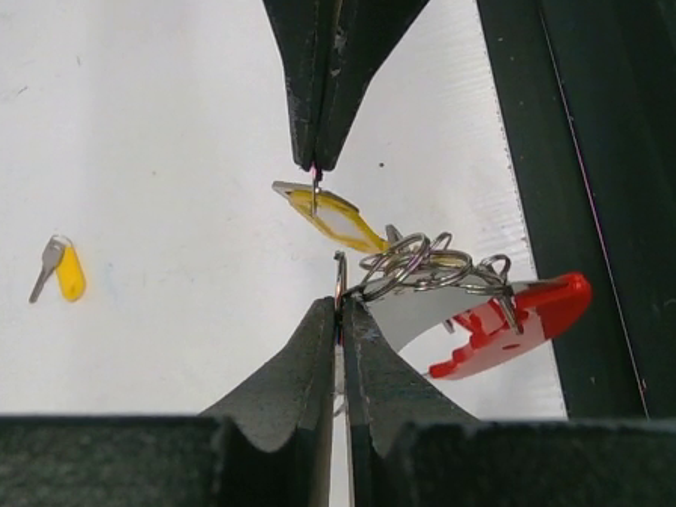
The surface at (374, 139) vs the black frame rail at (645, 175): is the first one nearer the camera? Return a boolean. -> False
